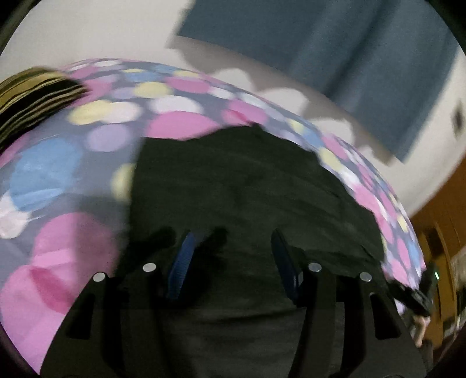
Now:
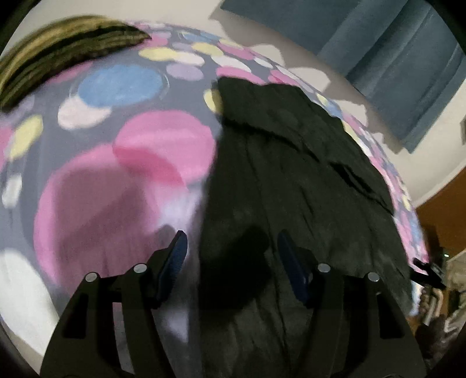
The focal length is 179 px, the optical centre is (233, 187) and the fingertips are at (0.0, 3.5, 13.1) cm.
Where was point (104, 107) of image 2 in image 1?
[25, 208]
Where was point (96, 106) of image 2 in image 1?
[19, 208]
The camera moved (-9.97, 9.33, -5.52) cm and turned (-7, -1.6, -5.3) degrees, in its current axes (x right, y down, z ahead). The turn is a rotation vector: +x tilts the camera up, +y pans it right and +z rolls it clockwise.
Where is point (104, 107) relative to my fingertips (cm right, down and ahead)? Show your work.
Same point in image 1: (25, 208)
Lens distortion: too large to triangulate
Estimated depth ≈ 16.7 cm
Right of the camera ≈ -16.6 cm
Down from the camera ≈ -10.3 cm
Offset = (right, down, depth) − fingertips = (-16.6, -10.3, 16.7) − (0.0, 3.5, 13.1) = (-16.6, -13.8, 3.6) cm
Would closing now pinch that exact spot? no
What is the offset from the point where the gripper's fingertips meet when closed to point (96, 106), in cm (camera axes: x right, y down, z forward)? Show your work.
Same point in image 1: (19, 208)
Lens distortion: too large to triangulate
Estimated depth ≈ 16.2 cm
Right of the camera ≈ -17.8 cm
Down from the camera ≈ -10.5 cm
Offset = (right, down, depth) − fingertips = (-17.8, -10.5, 16.2) − (0.0, 3.5, 13.1) = (-17.8, -14.0, 3.1) cm
Would closing now pinch that exact spot? no
